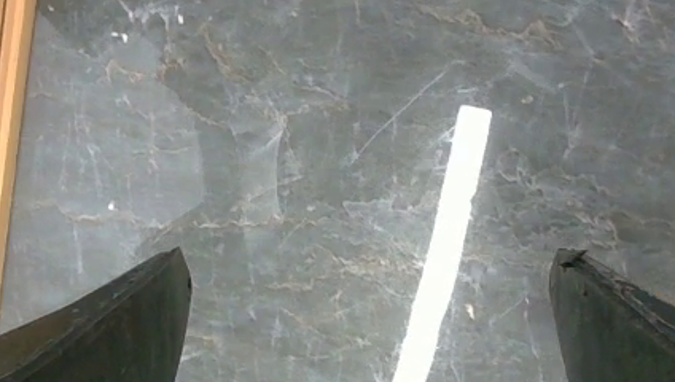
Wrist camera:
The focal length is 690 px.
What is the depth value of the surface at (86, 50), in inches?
12.3 in
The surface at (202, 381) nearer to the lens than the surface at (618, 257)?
no
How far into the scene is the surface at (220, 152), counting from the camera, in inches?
11.1 in
